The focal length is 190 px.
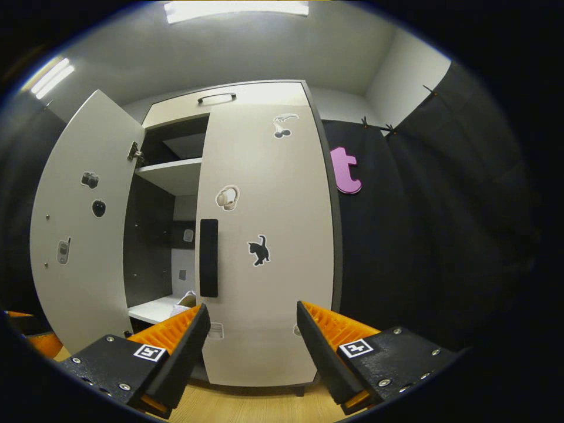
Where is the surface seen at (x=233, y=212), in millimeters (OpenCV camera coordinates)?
(-88, 2, 333)

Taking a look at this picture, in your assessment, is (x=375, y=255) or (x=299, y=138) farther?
(x=375, y=255)

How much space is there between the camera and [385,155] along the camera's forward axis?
0.90 meters

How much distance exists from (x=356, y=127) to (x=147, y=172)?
1.11m

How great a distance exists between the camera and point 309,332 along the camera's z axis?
10.5 centimetres

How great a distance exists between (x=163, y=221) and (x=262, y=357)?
1.831ft

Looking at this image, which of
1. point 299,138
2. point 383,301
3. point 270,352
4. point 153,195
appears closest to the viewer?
point 270,352

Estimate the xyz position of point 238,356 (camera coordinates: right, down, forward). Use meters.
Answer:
(-0.068, 0.335, 0.265)

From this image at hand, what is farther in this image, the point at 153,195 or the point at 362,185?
the point at 362,185

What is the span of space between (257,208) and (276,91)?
1.325ft

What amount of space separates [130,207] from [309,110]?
554mm

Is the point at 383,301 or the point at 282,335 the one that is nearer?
the point at 282,335

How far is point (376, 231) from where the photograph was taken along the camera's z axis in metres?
0.79

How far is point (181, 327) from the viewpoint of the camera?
0.301 feet

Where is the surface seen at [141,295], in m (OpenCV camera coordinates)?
(-0.395, 0.284, 0.379)

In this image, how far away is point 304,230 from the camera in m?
0.33

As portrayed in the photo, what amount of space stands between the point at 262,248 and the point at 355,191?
2.196 ft

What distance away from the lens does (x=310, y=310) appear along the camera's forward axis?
0.13 metres

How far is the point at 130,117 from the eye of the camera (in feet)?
1.06

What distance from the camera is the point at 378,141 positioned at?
934 mm

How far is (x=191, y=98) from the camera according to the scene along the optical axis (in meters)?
0.44

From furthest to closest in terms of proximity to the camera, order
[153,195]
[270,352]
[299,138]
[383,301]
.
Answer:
[383,301] → [153,195] → [299,138] → [270,352]

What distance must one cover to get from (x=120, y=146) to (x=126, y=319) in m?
0.52
